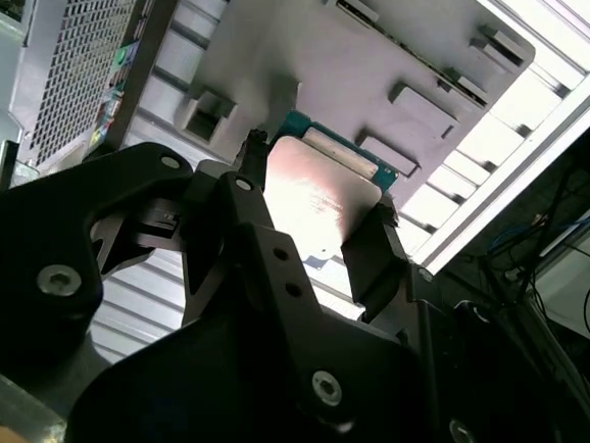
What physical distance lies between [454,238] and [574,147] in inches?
41.87

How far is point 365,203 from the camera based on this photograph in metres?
0.146

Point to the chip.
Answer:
[316, 192]

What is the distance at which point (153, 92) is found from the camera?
335 millimetres

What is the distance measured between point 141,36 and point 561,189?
1318mm

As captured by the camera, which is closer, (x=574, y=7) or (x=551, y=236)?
(x=574, y=7)

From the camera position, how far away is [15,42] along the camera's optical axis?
0.156 meters

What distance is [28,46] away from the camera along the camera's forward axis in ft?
0.517

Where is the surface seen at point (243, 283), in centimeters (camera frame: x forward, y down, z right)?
(8.1, 1.2, -1.0)

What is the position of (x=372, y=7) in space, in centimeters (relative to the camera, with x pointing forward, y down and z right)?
(29.3, -15.6, 5.6)

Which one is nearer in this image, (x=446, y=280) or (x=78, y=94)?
(x=78, y=94)

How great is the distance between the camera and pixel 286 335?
2.63 inches

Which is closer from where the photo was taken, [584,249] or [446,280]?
[584,249]

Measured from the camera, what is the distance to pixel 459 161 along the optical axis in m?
0.364

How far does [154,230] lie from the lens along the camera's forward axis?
10.2 centimetres

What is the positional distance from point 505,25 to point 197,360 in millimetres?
333

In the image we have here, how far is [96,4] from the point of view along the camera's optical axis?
0.201 meters

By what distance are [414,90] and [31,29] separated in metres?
0.259
